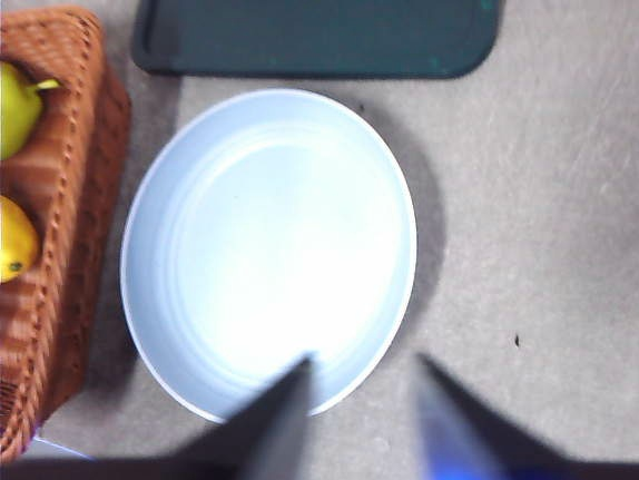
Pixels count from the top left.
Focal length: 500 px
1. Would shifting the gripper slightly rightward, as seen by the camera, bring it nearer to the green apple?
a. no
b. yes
a
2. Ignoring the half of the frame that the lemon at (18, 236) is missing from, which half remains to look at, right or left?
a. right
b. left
b
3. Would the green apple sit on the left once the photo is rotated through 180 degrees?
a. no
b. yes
a
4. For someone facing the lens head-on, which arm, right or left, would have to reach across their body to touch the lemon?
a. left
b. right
a
